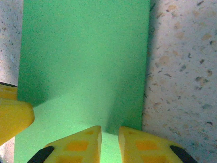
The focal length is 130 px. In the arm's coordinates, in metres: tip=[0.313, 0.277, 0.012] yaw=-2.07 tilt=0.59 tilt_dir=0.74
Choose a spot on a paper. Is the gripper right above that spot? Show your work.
Paper: pixel (85, 57)
Going straight down, the gripper lands at: (110, 132)
Gap right in the image: about -0.017 m
Gap up in the image: about 0.051 m
Image right, in the arm's axes = (cos(yaw), sin(yaw)) = (cos(-2.07), sin(-2.07)) = (-0.479, -0.878)
Image up, in the arm's axes = (-sin(yaw), cos(yaw)) = (0.878, -0.479)
Move = gap right * image right + gap up * image up = -0.017 * (-0.479, -0.878) + 0.051 * (0.878, -0.479) = (0.053, -0.010) m
Target = tip + move = (0.313, 0.277) + (0.053, -0.010) = (0.366, 0.267) m
Length of the move = sqrt(0.053^2 + (-0.010)^2) = 0.054 m
Lined up (within 0.02 m)? 0.054 >= 0.02, so no
